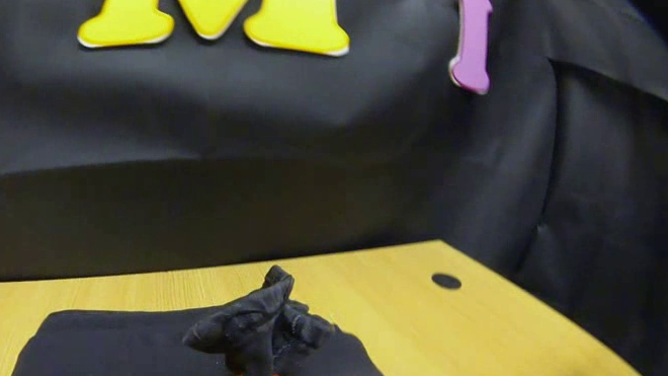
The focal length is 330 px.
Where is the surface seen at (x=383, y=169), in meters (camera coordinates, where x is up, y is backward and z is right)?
(0.035, -0.526, 0.080)

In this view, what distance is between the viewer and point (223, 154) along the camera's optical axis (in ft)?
1.253

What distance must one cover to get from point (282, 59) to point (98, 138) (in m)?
0.248

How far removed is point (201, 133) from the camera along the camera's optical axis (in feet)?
1.181

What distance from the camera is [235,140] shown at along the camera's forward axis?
38.4 cm

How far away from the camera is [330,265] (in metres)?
0.501

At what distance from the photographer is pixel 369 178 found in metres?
0.519

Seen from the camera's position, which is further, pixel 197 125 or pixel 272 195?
pixel 272 195

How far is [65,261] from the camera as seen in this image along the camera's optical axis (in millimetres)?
310

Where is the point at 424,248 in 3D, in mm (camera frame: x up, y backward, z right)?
(-132, -637, 189)

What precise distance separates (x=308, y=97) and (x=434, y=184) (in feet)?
1.044

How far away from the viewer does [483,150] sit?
64.7cm

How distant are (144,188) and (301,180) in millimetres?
212

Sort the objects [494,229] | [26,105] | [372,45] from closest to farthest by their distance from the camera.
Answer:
[26,105], [372,45], [494,229]

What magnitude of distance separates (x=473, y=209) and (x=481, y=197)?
38 millimetres

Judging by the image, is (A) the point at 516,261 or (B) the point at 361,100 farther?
(A) the point at 516,261

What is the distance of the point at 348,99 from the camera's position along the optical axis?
445 mm
